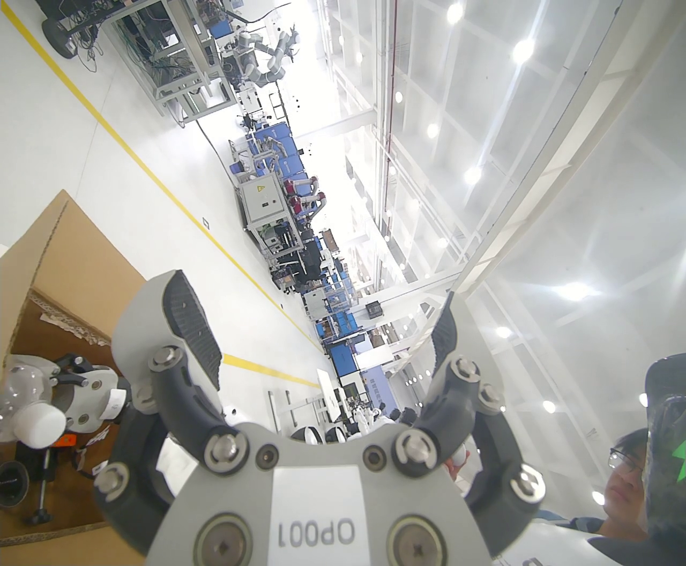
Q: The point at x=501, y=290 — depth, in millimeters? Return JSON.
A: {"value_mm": 6104}
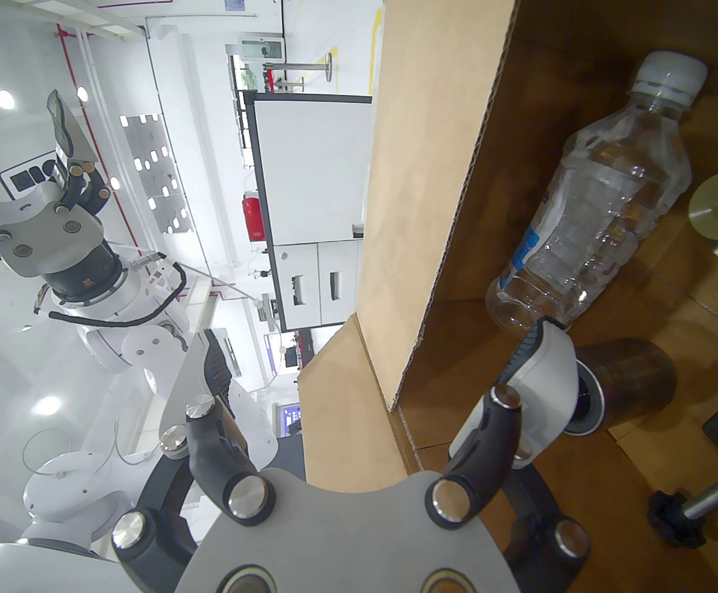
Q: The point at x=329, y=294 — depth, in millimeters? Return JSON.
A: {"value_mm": 941}
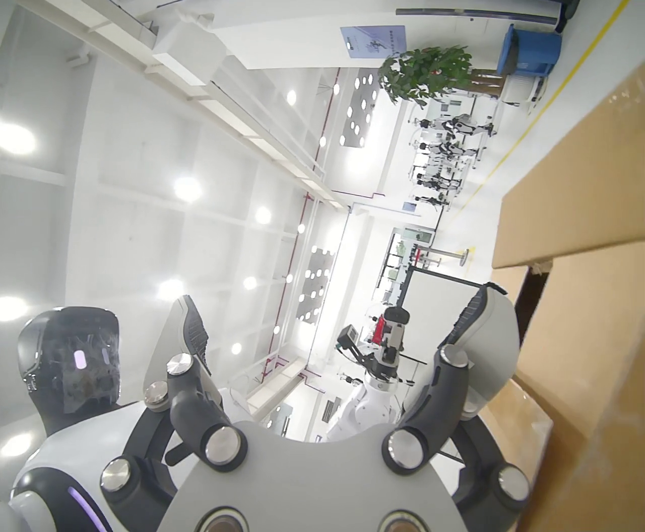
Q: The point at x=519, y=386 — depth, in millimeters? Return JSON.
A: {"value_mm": 225}
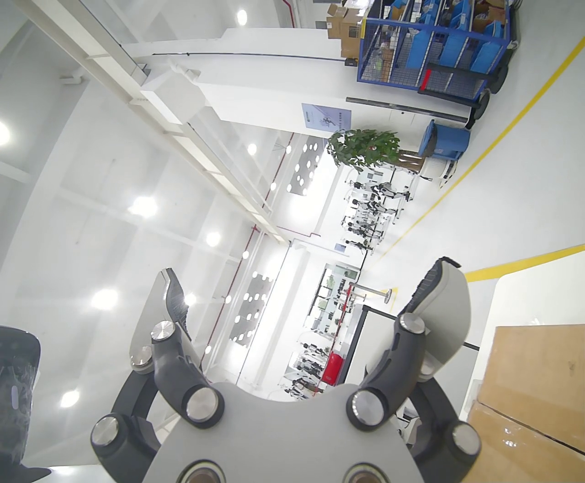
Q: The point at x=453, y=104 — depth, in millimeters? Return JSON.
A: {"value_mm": 2871}
